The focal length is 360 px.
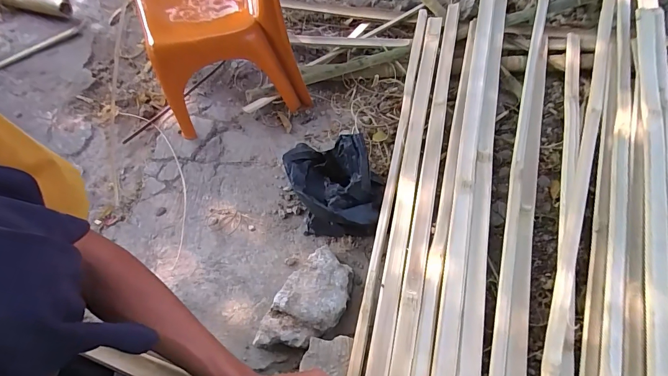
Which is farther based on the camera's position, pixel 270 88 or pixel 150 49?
pixel 270 88

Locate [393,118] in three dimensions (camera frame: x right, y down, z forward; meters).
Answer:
(0.131, -0.153, 0.789)

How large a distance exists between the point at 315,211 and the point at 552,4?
750 millimetres

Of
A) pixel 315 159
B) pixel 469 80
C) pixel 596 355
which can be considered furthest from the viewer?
pixel 469 80

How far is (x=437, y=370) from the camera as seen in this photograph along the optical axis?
0.502 m

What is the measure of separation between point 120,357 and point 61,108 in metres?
0.708

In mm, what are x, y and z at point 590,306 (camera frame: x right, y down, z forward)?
(378, 174, 526)

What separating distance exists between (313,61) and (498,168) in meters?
0.519

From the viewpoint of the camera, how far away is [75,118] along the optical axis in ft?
2.877

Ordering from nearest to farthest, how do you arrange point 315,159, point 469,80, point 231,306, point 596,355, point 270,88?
point 596,355 < point 231,306 < point 315,159 < point 469,80 < point 270,88

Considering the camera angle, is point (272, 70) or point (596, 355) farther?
point (272, 70)

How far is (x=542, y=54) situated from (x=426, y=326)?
2.096ft

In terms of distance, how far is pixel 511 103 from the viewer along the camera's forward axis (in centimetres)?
76.2

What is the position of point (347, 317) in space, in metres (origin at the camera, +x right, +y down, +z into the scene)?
(0.022, 0.211, 0.582)

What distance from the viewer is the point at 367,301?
1.813 ft

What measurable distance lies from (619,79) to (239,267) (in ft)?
2.662

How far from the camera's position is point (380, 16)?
0.928m

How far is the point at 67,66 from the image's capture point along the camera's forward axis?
3.278 feet

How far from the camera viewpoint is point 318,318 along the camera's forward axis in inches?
22.11

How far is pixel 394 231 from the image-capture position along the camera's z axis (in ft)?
1.948

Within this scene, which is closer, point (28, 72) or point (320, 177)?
point (320, 177)

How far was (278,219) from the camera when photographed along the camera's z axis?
707mm

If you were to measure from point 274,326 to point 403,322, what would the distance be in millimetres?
202
